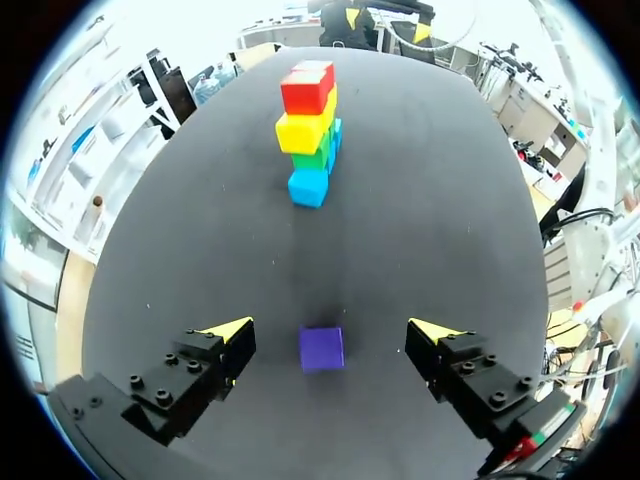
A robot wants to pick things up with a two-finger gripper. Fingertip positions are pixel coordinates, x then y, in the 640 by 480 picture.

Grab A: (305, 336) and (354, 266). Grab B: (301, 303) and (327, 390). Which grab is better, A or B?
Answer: B

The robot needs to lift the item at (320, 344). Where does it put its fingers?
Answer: [[290, 346], [355, 345]]

